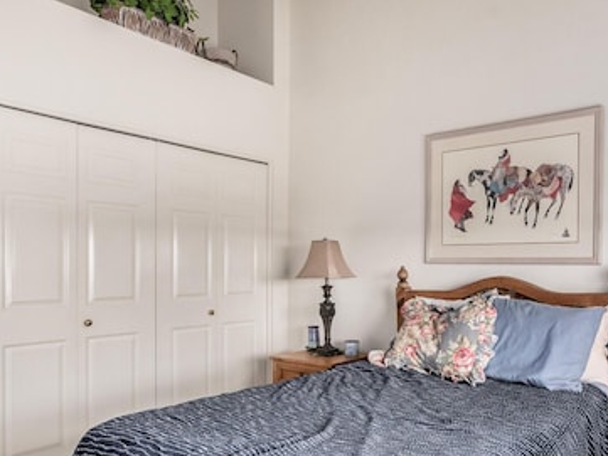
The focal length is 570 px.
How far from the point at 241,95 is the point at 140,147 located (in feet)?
2.71

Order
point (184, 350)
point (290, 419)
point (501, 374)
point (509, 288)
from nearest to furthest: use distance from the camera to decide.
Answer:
point (290, 419)
point (501, 374)
point (509, 288)
point (184, 350)

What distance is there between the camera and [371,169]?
3.70m

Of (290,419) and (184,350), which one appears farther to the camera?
(184,350)

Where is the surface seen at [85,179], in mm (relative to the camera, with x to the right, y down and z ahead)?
(-1131, -246, 3228)

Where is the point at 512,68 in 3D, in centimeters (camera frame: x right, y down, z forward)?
(115, -88, 306)

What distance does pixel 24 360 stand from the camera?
2.97 m

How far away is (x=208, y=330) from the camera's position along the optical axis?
3.74 m

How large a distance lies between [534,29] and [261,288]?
239 cm

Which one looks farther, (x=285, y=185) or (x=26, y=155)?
(x=285, y=185)

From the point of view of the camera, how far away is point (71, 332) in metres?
3.14

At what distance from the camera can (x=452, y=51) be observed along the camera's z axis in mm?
3334

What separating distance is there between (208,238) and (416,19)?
188 centimetres

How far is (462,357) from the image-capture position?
2.46 meters

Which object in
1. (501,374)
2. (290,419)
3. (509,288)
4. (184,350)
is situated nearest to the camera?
(290,419)

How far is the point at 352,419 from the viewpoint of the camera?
1.87 metres

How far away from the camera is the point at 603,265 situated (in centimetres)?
263

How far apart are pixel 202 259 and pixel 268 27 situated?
170 cm

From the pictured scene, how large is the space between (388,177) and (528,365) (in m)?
1.62

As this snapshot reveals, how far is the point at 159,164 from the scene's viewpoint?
11.6 feet

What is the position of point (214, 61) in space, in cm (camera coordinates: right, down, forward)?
(-55, -107, 389)

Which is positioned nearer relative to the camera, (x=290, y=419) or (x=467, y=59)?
(x=290, y=419)

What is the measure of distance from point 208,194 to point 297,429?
88.6 inches
